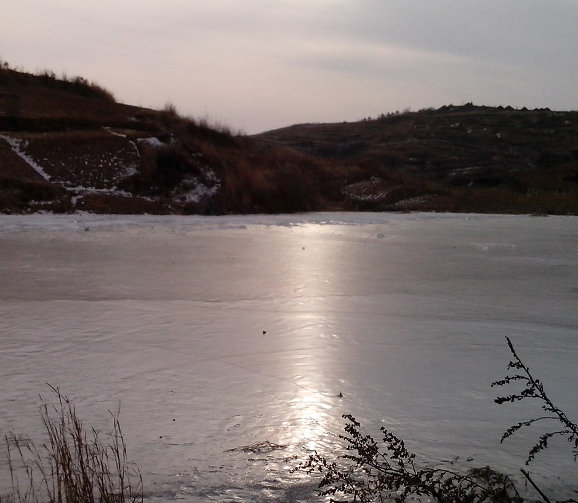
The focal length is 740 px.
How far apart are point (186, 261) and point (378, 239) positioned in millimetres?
4395

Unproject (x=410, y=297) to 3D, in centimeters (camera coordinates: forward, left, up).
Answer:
(741, -120, -46)

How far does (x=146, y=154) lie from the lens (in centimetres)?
1942

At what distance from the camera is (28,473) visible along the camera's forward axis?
302 centimetres

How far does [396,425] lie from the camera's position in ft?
12.9

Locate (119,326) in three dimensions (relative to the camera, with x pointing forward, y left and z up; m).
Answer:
(5.85, 1.35, -0.59)

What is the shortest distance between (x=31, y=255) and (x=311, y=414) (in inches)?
249

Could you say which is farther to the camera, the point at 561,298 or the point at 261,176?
the point at 261,176

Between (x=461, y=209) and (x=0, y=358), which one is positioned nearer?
(x=0, y=358)

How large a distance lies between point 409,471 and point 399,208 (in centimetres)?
1987

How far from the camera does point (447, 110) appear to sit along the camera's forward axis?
207 ft

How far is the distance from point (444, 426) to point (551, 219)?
16.3 m

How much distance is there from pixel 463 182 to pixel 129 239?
2438cm

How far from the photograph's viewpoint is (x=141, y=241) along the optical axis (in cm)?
1134

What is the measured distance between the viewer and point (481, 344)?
18.3ft

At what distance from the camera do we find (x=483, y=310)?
22.3 ft

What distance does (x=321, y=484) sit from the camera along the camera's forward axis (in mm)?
3016

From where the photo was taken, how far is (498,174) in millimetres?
35234

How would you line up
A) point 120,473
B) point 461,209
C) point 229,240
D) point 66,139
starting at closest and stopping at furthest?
point 120,473, point 229,240, point 66,139, point 461,209

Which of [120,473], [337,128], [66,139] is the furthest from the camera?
[337,128]

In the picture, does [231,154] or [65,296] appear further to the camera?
[231,154]

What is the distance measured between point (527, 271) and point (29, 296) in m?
5.97

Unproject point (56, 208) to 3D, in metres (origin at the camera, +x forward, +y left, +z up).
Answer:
(15.47, 4.86, 0.91)
